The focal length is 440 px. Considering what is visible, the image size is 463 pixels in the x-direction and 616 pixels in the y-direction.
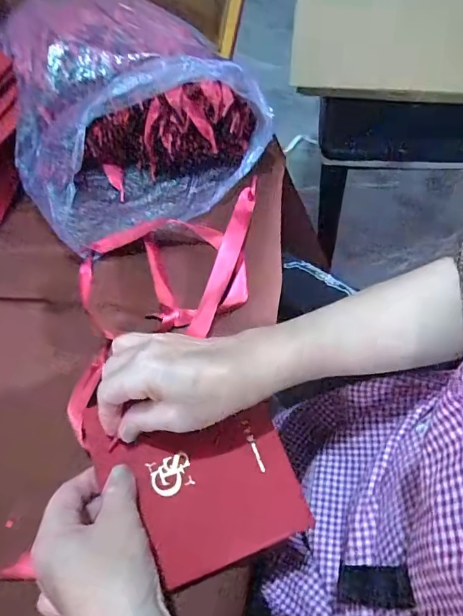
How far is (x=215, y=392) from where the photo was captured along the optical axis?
0.302 meters

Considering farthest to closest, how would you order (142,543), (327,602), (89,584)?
(327,602) → (142,543) → (89,584)

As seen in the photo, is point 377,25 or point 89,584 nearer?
point 89,584

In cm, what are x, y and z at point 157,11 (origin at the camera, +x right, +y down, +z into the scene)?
(-8.7, -34.7, 51.2)

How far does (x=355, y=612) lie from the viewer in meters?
0.323

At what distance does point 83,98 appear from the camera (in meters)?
0.447

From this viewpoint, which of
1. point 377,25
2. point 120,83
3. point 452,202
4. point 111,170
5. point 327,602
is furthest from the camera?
point 452,202

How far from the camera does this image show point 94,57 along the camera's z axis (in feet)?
1.458

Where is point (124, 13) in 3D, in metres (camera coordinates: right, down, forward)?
(-0.119, -0.329, 0.489)

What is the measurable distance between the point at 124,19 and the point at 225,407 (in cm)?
44.3

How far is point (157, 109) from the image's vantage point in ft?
1.526

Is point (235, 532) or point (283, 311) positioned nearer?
point (235, 532)

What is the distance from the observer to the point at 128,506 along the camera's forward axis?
29.6 cm

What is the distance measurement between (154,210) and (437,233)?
2.717 feet

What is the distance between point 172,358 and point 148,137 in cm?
28.9

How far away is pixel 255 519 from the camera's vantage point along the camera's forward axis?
36.0cm

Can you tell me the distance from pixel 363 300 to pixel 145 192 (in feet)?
0.909

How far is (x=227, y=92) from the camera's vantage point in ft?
1.452

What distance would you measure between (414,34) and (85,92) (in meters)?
0.459

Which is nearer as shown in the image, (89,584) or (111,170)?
(89,584)

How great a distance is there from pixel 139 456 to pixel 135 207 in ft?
0.876

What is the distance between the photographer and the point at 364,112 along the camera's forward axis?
0.619m

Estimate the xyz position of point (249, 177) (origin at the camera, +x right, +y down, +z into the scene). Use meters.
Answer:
(0.020, -0.143, 0.481)
